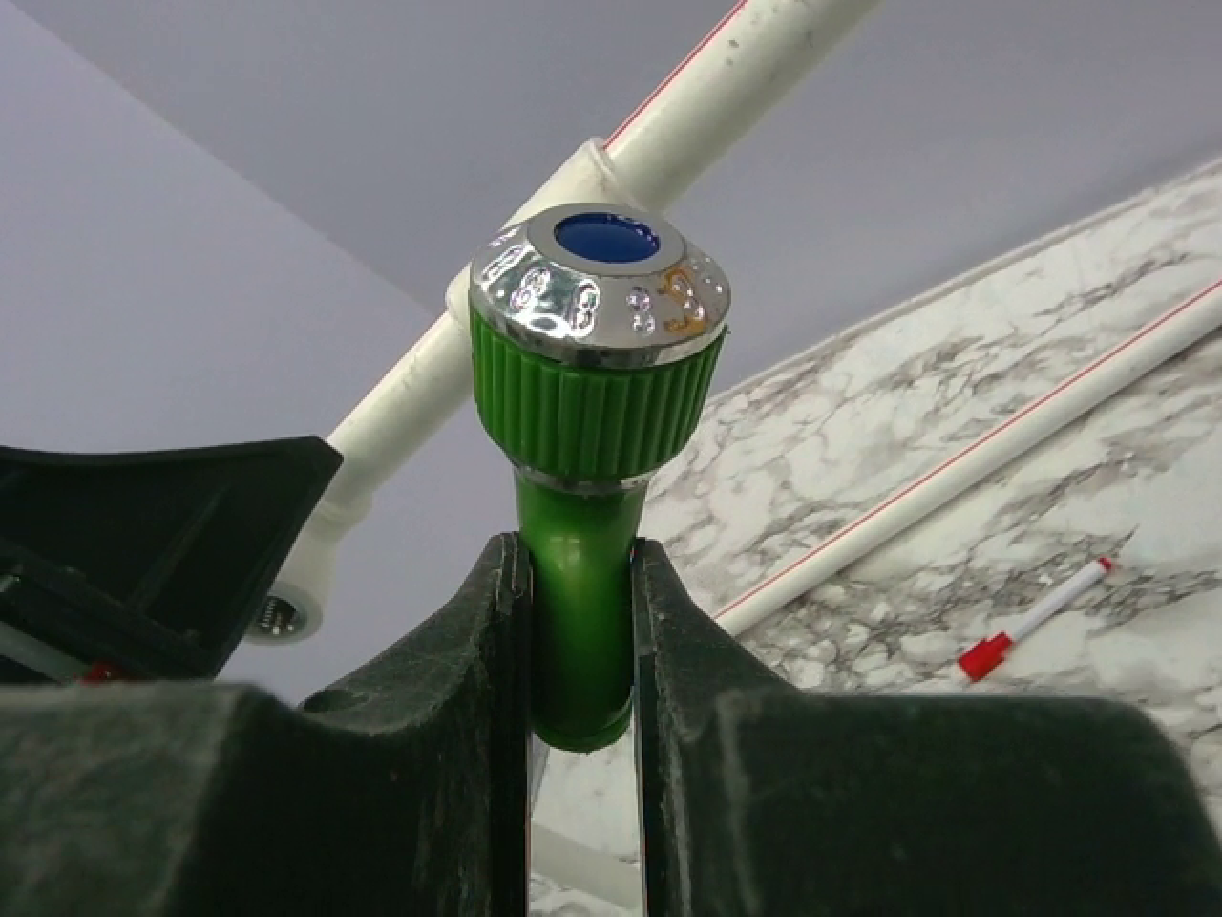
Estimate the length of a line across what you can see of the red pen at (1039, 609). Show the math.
Physical size: about 10.3 cm
Endpoints: (965, 673), (1100, 558)
Size in the image = sqrt((1100 - 965)^2 + (673 - 558)^2) = 177 px
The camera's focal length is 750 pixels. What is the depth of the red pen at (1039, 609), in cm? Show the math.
Depth = focal length * physical size / size in the image = 750 * 10.3 / 177 = 43.6 cm
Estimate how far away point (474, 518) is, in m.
0.815
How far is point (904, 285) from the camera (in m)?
0.700
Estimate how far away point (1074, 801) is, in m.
0.031
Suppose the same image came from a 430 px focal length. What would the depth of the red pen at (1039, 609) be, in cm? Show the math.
Depth = focal length * physical size / size in the image = 430 * 10.3 / 177 = 25.0 cm
